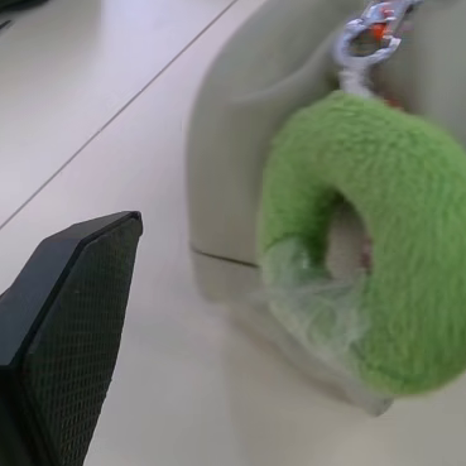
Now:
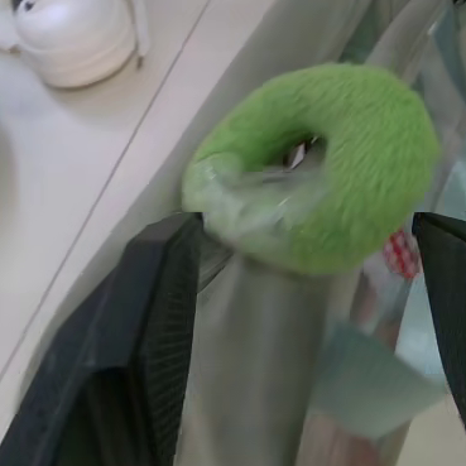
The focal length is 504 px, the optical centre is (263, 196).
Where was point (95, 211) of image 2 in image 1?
[177, 60]
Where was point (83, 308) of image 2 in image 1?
on the gripper
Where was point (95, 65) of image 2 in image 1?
out of view
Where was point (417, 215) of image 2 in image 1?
on the gripper
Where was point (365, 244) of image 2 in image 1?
moved
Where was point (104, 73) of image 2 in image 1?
out of view
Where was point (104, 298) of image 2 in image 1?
on the gripper
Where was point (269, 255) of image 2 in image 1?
moved
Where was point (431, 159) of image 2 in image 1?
moved
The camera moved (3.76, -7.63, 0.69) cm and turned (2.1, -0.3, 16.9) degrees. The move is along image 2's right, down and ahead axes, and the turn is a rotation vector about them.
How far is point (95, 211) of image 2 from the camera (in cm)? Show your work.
In image 1: (177, 60)
Lens distortion: small
Without the rotation = (177, 60) rotated by (-2.1, 0.3, -16.9) degrees = (148, 110)
Parallax in y = 110 - 211 = -101 px
Pixels from centre = 110 - 196 = -86 px
Depth = (focal length · move down - pixels from centre · move ahead) / parallax = (504 · (-7.63) - (-86) · 0.69) / (-101) = (-3845.52 - (-59.34)) / (-101) = -3786.18 / (-101) = 37.5 cm
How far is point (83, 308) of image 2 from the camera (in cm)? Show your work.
In image 1: it moves with the camera, so can't triangulate
Depth by eye ≈ 7.0 cm
